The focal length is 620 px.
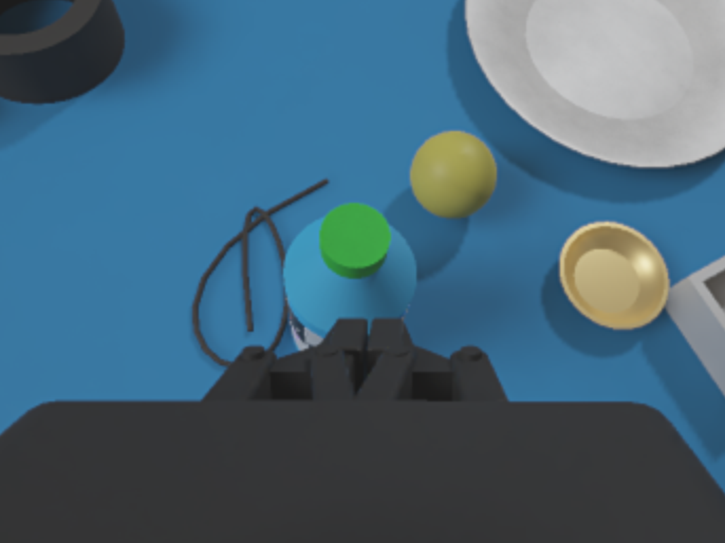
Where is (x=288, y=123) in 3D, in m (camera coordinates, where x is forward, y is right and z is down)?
(0.445, -0.051, -0.104)

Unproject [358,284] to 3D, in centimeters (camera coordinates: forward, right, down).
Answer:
(27.3, -0.1, 0.6)

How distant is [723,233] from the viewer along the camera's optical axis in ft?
1.425

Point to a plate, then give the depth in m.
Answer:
(616, 39), 0.490 m

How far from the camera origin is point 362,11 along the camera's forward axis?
1.598 feet

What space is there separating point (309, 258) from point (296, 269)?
0.011m

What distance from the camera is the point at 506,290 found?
40.8 cm

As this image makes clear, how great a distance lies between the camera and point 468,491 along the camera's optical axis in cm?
7.2

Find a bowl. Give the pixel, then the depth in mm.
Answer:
(614, 275), 412 mm

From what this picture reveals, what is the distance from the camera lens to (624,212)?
43.6cm

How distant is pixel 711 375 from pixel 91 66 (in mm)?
461

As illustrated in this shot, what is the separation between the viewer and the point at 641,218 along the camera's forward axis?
435 mm

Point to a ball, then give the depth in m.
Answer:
(453, 174), 0.377 m

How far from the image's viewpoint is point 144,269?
39.9 centimetres

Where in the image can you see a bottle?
(347, 273)

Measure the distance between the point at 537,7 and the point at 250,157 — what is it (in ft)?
0.869

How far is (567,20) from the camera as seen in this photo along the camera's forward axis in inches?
19.43
